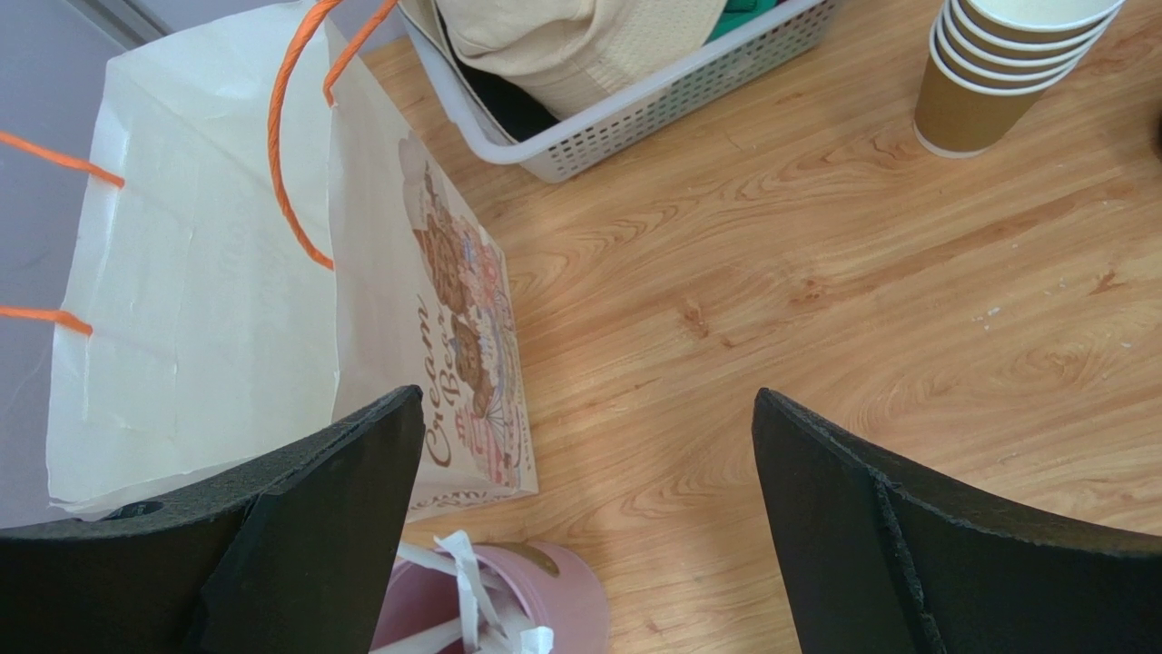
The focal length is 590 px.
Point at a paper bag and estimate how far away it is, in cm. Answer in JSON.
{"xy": [248, 341], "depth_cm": 33.1}
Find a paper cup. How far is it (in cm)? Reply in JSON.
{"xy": [969, 112], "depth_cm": 39.8}
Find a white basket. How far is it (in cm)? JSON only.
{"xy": [781, 34], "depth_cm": 44.9}
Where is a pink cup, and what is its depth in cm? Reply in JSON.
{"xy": [555, 584], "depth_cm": 33.3}
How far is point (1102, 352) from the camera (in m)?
0.39
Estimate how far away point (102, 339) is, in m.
0.25
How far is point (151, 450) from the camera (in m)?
0.25
